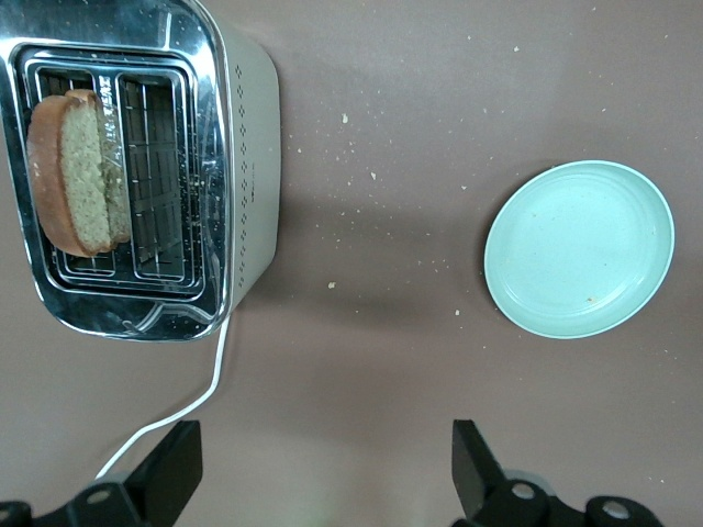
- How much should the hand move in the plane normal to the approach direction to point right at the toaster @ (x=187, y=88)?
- 9.6 centimetres left, 16.6 centimetres up.
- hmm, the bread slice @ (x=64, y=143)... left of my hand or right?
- Left.
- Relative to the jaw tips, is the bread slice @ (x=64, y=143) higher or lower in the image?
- Higher.
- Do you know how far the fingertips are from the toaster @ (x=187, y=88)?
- 22.5 centimetres.
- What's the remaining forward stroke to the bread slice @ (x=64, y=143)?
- 9.1 centimetres.
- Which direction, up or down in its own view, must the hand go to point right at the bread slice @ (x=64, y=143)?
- Up.
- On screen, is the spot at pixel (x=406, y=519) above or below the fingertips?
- Below.
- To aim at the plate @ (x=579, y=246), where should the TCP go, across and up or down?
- 25.7 centimetres right, 5.9 centimetres up.
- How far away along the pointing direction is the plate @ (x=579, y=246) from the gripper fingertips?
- 31.0 centimetres.
